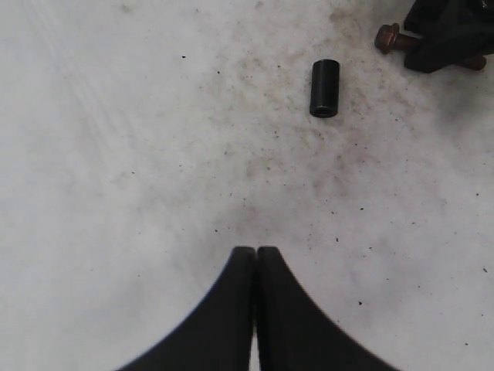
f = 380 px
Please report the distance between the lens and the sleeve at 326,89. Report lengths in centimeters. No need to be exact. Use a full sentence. In this image, the depth of the sleeve at 326,89 is roughly 24 centimeters.
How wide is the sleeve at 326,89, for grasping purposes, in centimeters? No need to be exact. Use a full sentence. The width across the sleeve at 326,89 works out to 2 centimeters.
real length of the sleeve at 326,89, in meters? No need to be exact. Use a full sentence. Measured along its longest side, the sleeve at 326,89 is about 0.04 meters.
